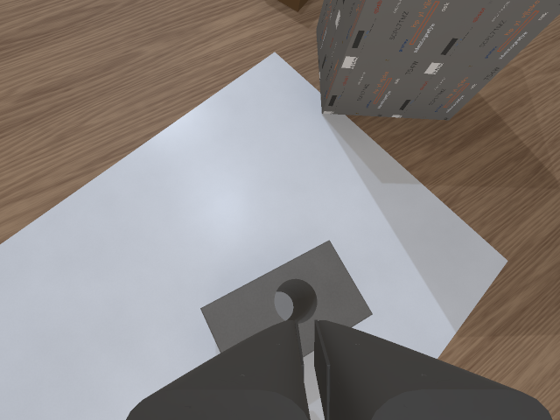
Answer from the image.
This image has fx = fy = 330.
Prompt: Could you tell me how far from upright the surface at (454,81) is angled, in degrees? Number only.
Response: 0

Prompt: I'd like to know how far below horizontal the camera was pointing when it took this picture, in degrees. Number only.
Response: 70

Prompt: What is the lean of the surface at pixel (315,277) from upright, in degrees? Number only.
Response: 90

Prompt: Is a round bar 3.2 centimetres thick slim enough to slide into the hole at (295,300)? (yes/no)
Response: No

